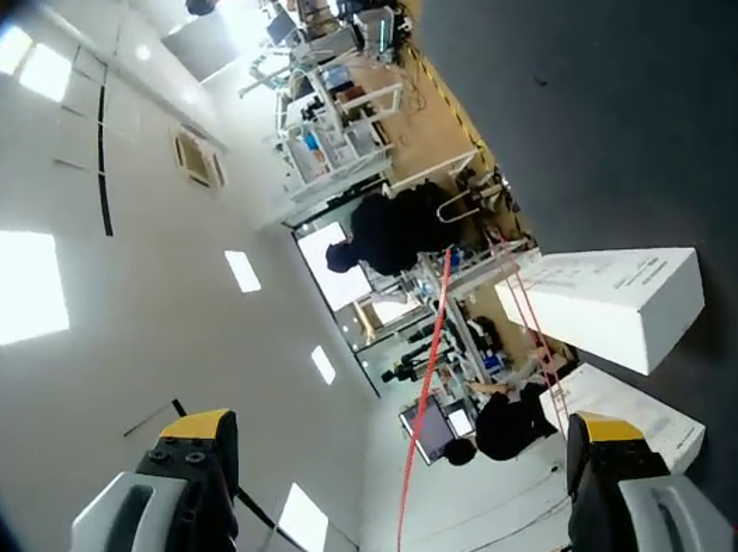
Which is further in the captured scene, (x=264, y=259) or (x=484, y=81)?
(x=264, y=259)

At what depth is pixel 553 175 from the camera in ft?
1.013

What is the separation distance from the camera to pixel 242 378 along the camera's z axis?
2.542 m

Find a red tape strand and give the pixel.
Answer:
[431, 366]

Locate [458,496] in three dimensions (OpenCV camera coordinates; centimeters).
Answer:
(88.0, 235.5, 239.8)

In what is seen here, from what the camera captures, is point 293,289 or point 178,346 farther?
point 293,289

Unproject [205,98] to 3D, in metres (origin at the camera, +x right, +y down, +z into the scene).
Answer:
(-3.223, -3.378, 4.273)

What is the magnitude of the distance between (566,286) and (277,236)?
575.7 cm

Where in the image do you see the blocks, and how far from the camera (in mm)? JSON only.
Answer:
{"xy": [613, 304], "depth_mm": 165}

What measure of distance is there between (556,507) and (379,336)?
4.794m

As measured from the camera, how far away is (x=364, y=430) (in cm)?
481.9

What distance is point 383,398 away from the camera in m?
5.963

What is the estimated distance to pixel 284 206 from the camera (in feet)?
15.397

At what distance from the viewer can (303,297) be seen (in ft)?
18.530

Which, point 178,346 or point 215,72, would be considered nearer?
point 178,346

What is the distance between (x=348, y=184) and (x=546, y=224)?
185.26 inches

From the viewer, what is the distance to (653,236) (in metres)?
0.186

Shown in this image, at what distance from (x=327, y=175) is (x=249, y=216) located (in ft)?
5.131

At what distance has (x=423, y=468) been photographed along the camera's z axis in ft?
10.428
